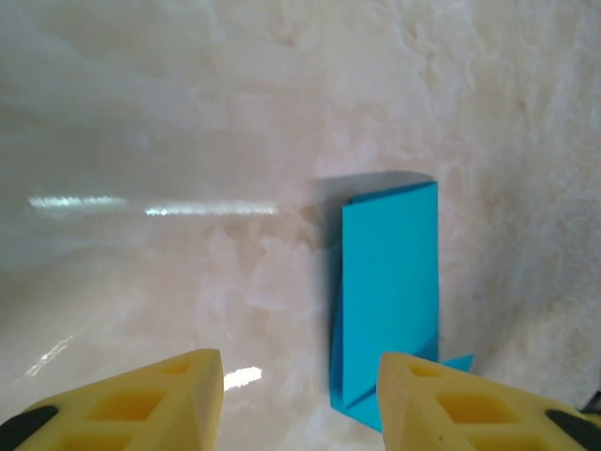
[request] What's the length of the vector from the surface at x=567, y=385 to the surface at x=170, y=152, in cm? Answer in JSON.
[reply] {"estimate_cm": 54.7}
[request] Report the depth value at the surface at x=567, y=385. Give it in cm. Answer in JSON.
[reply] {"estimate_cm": 46.8}
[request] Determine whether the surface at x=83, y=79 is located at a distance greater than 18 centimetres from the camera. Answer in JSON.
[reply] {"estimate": false}
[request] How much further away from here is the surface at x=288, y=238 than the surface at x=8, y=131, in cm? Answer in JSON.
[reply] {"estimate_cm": 6.3}
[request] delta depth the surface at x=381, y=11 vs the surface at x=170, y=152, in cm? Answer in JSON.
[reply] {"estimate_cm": 5.9}
